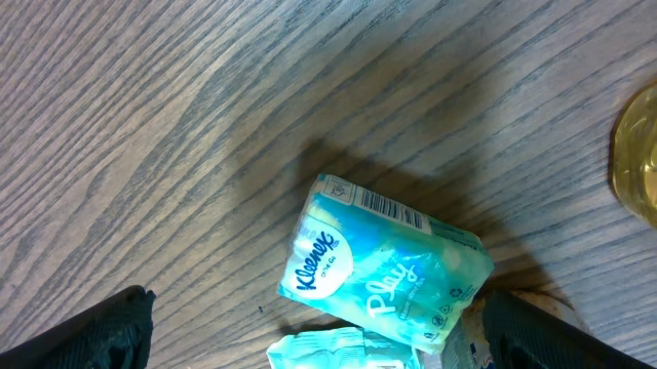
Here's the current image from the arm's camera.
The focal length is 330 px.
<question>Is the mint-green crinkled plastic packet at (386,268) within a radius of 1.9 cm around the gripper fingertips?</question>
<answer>No</answer>
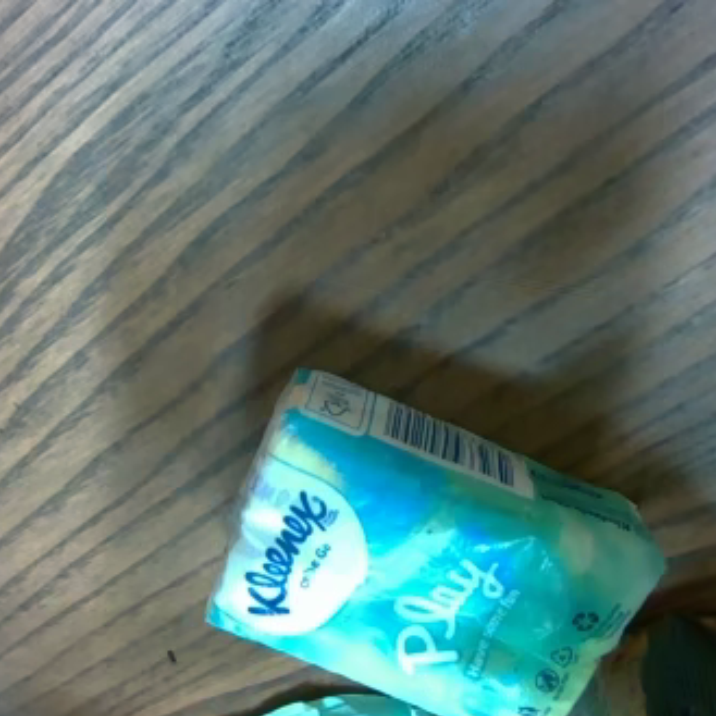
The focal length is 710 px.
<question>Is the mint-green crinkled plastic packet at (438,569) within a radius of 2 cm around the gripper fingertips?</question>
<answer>No</answer>
